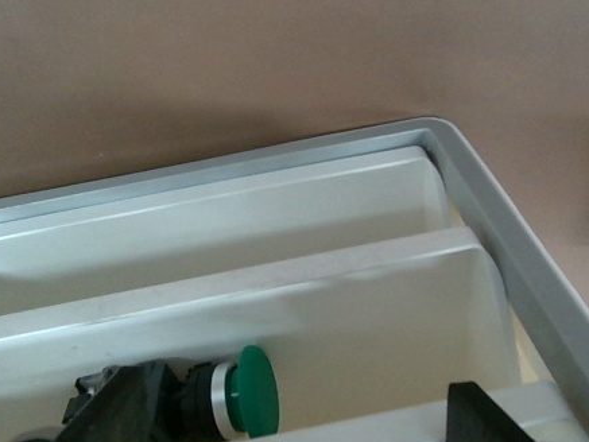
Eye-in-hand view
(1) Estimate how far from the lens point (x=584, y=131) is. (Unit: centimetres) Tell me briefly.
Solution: The picture puts point (x=584, y=131) at a depth of 26.1 cm.
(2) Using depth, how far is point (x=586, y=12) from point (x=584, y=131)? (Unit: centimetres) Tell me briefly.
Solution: distance from point (x=586, y=12) to point (x=584, y=131) is roughly 6.4 cm
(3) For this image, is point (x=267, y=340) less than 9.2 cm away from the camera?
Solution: Nope.
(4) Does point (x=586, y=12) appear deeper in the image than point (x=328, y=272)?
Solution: Yep.
